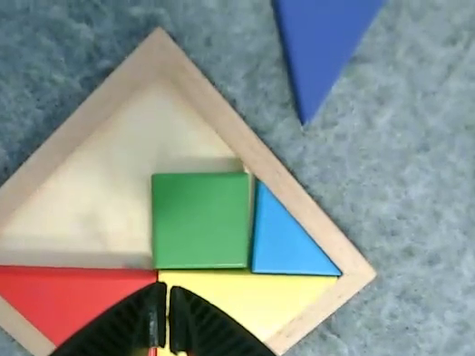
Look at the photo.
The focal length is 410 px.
Query: Suppose the green square gets packed so it sits right over the red triangle located at (59,299). In the photo, does the green square move right or left?
Result: left
Query: Cropping away the upper part of the picture bit by bit, which of the red triangle located at (59,299) or the green square is the last to remain?
Result: the red triangle
Query: Tearing strips off a print of this image starting at its top, which of the green square or the red triangle located at (59,299) is torn away first?
Result: the green square
Query: In top-left-origin pixel coordinates, is the y of the small blue triangle located at (323,32) minus the y of the yellow triangle located at (262,303) positive or negative?
Result: negative
Query: If a scanner bar swept this photo starting at its right side, which would it pass over sooner, the green square or the small blue triangle located at (323,32)?
Result: the small blue triangle
